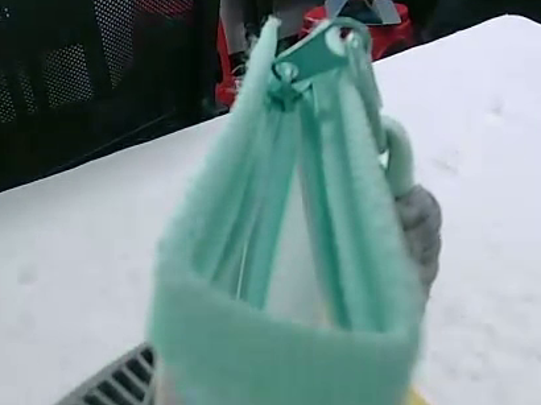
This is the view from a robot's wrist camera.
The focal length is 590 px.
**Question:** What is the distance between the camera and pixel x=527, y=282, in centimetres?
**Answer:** 36.8

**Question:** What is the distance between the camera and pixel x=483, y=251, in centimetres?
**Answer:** 39.0

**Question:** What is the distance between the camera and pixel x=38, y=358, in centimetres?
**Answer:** 31.9

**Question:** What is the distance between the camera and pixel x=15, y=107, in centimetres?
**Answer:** 63.3

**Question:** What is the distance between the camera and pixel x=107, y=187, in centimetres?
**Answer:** 44.2

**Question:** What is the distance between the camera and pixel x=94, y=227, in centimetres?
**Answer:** 40.6

